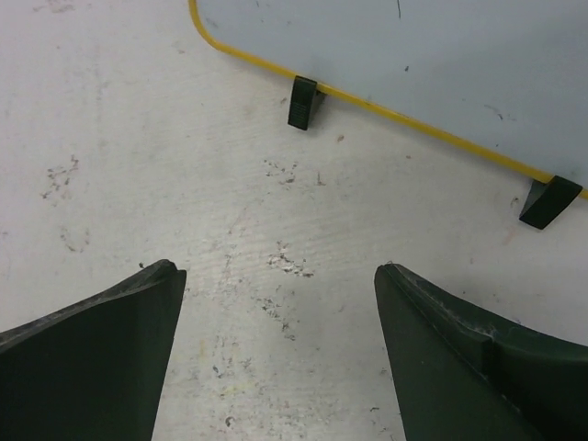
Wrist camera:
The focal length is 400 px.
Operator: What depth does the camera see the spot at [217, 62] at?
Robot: 27.3 cm.
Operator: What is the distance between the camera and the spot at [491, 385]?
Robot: Around 7.0 cm.
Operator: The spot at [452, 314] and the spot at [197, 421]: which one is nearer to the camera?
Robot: The spot at [452, 314] is nearer the lens.
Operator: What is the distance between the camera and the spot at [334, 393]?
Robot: Depth: 22.8 cm.
